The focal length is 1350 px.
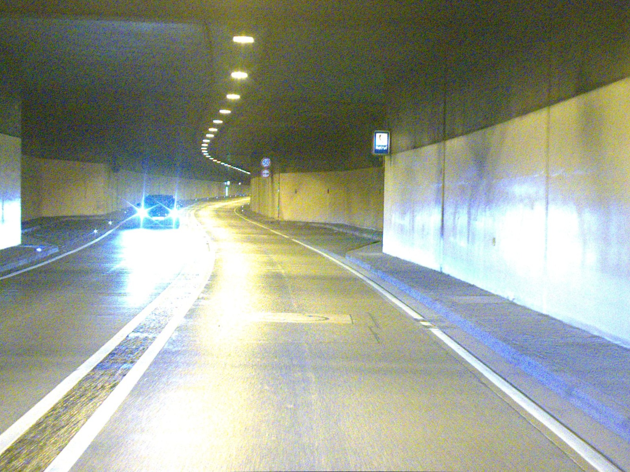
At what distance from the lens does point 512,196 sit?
20176 mm

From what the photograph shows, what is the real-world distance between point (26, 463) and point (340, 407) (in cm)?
278

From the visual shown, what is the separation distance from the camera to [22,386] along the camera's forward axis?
10786 millimetres

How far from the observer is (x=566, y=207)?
16273mm

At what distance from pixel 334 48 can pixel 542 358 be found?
19.7m

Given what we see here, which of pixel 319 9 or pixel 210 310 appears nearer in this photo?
pixel 210 310

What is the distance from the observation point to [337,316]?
1747 centimetres

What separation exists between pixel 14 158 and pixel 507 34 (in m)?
15.7

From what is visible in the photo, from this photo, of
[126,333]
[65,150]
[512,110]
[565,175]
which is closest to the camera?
[126,333]

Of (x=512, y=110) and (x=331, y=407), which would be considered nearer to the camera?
(x=331, y=407)

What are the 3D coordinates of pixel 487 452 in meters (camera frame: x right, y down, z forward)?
(1.06, 1.32, 8.27)

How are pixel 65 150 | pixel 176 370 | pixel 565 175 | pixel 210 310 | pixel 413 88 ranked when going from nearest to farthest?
pixel 176 370 → pixel 565 175 → pixel 210 310 → pixel 413 88 → pixel 65 150

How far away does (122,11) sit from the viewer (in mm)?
25383

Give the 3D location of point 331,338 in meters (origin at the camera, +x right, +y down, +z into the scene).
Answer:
(0.18, 1.11, 14.71)

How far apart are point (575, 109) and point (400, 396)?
20.7 ft

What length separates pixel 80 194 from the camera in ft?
224

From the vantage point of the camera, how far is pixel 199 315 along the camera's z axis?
17064 millimetres

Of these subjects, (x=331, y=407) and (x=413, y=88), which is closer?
(x=331, y=407)

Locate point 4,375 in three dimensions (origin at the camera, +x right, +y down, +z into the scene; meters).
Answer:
(-2.59, 1.16, 11.33)

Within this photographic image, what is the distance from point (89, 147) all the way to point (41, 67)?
1225 inches

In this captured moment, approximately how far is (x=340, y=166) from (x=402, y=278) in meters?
42.5

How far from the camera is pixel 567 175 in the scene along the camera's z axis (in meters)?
16.2

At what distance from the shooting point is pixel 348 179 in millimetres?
67062
